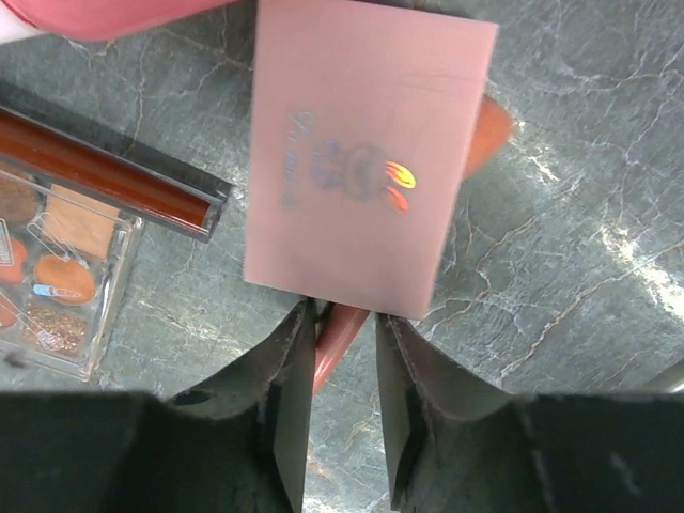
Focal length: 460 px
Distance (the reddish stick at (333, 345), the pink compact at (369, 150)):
0.07 m
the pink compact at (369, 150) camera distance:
0.11 m
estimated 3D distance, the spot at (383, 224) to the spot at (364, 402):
0.08 m
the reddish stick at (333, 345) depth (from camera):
0.15 m
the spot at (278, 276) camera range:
0.13 m
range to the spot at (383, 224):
0.12 m
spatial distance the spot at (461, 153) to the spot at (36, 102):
0.11 m
